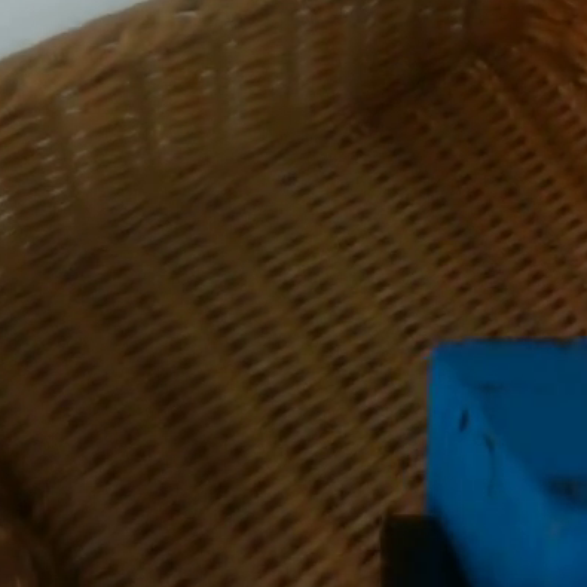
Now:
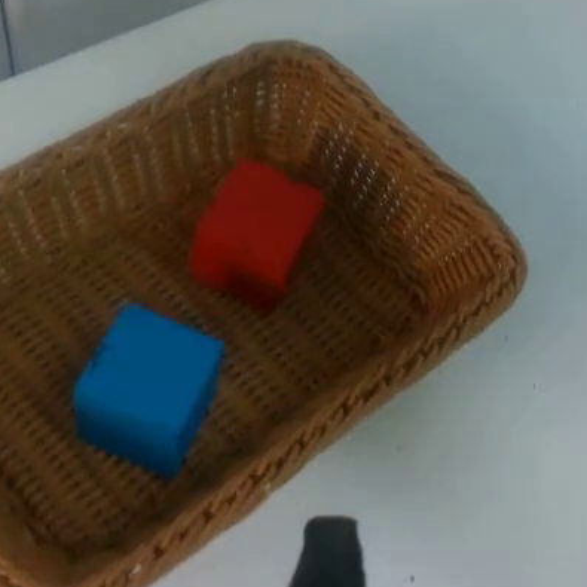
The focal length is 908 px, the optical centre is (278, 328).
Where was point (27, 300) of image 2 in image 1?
[132, 253]
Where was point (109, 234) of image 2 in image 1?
[273, 145]
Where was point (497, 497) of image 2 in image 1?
out of view
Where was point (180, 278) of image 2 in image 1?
[386, 236]
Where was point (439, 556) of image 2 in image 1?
out of view
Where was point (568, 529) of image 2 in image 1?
out of view
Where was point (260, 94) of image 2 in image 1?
out of view
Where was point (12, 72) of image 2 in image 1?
out of view
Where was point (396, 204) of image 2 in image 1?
out of view
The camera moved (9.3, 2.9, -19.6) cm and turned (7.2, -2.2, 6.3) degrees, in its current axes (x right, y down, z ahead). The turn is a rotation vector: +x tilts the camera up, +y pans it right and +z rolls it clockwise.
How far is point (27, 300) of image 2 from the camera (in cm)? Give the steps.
Same point in image 1: (132, 253)
Lens distortion: small
Corrected for the turn = (132, 253) rotated by (-7.2, 2.2, -6.3) degrees = (167, 382)
Disparity in x = 167 - 27 = 140 px
Pixels from centre = 167 - 278 = -111 px
Depth = (focal length * move right - pixels from centre * move ahead) / disparity = (908 * 9.3 - (-111) * (-19.6)) / 140 = (8444.4 - 2175.6) / 140 = 6268.8 / 140 = 44.8 cm
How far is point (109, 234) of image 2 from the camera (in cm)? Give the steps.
Same point in image 1: (273, 145)
Lens distortion: small
Corrected for the turn = (273, 145) rotated by (-7.2, 2.2, -6.3) degrees = (294, 261)
Disparity in x = 294 - 109 = 185 px
Pixels from centre = 294 - 278 = 16 px
Depth = (focal length * move right - pixels from centre * move ahead) / disparity = (908 * 9.3 - 16 * (-19.6)) / 185 = (8444.4 - (-313.6)) / 185 = 8758 / 185 = 47.3 cm
